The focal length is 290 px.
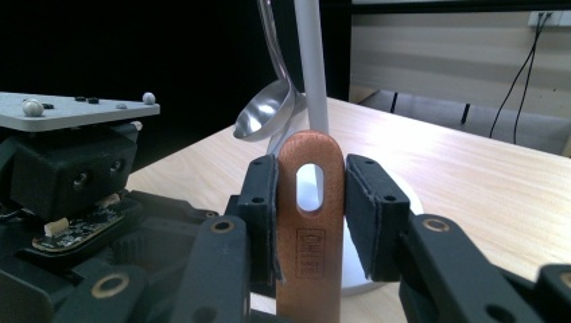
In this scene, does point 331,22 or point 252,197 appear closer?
point 252,197

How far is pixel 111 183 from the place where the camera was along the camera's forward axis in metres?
0.144

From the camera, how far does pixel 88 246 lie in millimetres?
118

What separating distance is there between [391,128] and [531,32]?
1.002m

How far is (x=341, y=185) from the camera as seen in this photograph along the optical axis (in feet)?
0.306

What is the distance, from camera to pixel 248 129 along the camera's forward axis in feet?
0.877

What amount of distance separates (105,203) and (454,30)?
1.473 meters

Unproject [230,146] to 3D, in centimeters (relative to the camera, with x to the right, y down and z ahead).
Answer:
(-9.8, -2.7, 53.4)

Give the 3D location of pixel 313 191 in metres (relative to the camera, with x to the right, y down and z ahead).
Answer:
(0.035, 0.039, 0.370)

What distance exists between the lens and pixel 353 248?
292mm

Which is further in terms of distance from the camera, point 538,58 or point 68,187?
point 538,58

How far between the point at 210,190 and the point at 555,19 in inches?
50.91

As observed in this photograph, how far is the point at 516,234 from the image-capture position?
28.7 cm

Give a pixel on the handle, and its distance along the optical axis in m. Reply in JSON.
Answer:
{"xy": [310, 228], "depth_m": 0.092}

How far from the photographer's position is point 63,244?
11.3 cm

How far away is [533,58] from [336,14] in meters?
0.763

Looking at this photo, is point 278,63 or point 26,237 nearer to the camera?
point 26,237

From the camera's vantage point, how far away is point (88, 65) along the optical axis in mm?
661
